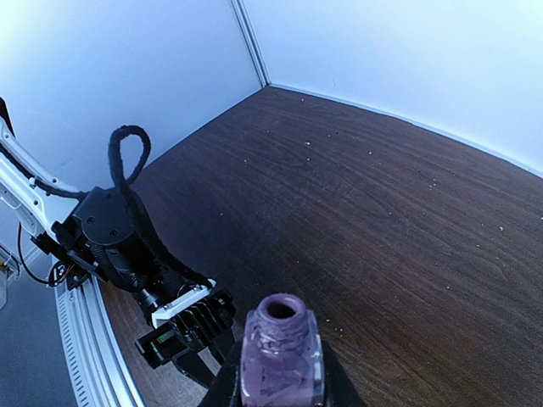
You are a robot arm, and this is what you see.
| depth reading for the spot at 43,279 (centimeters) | 55 |
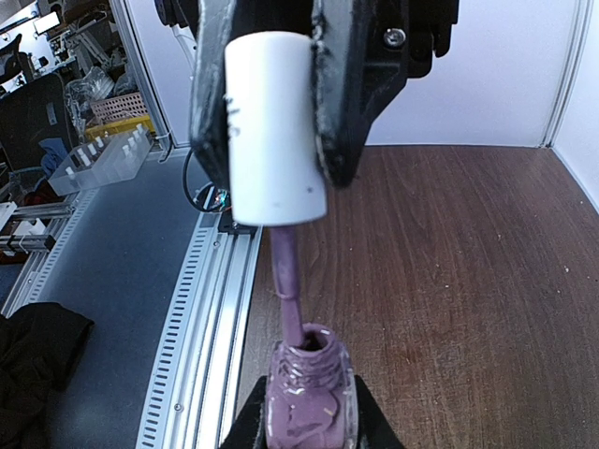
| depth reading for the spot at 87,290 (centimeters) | 48 |
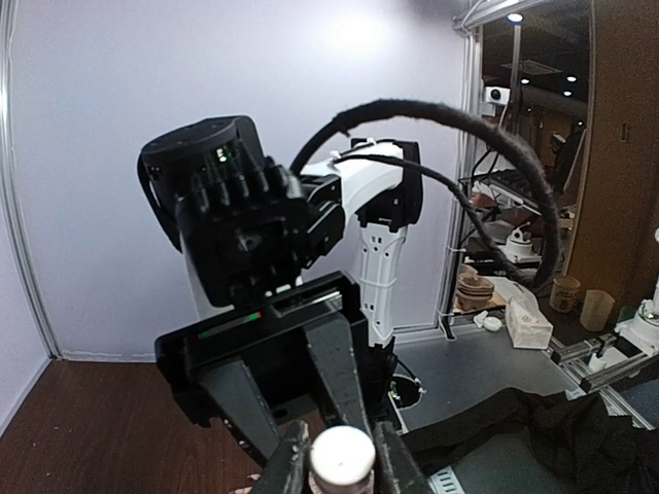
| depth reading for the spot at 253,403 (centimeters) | 12 |
